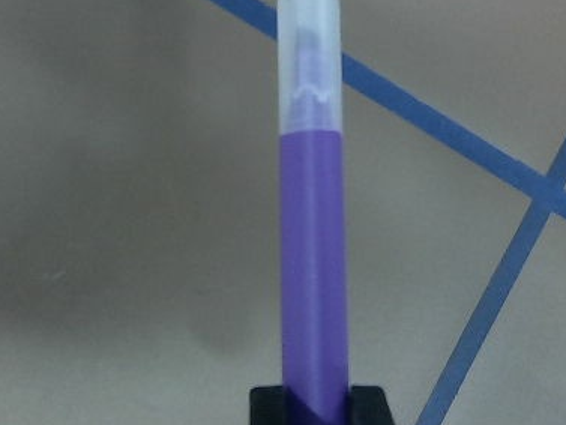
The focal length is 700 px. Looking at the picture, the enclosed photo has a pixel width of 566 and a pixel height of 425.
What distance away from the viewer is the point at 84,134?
247mm

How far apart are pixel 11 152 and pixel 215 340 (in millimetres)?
101

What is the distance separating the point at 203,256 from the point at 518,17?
6.20 inches

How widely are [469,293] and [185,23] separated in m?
0.153

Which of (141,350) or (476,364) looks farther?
(476,364)

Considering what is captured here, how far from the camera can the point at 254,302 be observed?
265 mm

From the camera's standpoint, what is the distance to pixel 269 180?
26.3cm

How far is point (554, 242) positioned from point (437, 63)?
8.8 centimetres

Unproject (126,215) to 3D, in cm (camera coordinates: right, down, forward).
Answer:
(-5.7, 0.1, 25.2)

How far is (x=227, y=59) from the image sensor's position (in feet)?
0.839

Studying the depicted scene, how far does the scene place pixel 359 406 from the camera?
14.9cm

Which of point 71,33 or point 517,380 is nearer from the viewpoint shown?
point 71,33

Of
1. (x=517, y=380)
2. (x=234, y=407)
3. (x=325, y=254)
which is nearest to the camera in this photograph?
(x=325, y=254)

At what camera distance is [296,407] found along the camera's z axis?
156mm

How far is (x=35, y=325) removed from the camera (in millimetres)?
248

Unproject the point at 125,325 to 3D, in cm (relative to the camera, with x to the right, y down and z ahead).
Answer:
(-5.8, 4.1, 25.5)

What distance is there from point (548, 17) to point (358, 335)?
0.150m

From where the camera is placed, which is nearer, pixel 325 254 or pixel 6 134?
pixel 325 254

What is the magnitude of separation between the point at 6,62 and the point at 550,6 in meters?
0.212

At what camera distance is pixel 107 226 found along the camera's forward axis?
25.1 centimetres

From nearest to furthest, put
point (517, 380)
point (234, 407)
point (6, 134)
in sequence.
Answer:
point (6, 134)
point (234, 407)
point (517, 380)

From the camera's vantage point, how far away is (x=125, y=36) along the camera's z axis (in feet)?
0.812

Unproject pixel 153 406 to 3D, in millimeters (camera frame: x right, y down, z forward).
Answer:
(-48, 72, 260)
